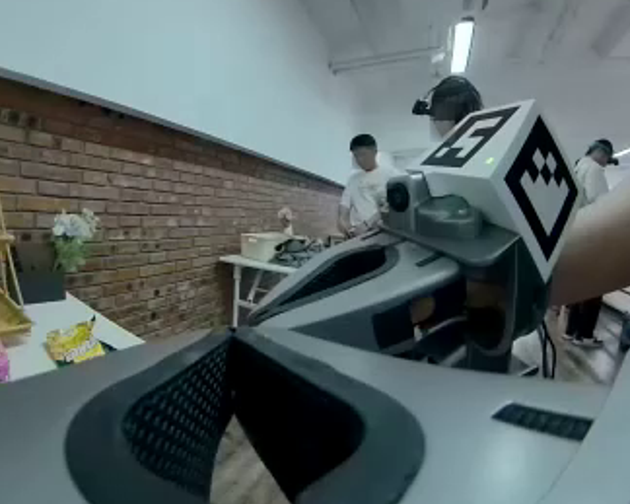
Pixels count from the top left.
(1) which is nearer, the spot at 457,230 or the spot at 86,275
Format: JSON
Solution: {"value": "spot at 457,230"}
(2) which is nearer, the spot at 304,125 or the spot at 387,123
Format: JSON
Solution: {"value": "spot at 304,125"}
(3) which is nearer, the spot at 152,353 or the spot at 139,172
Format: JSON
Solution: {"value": "spot at 152,353"}
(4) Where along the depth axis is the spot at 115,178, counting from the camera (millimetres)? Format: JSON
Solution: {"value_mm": 997}
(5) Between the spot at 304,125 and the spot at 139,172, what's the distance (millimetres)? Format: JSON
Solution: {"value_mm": 1722}
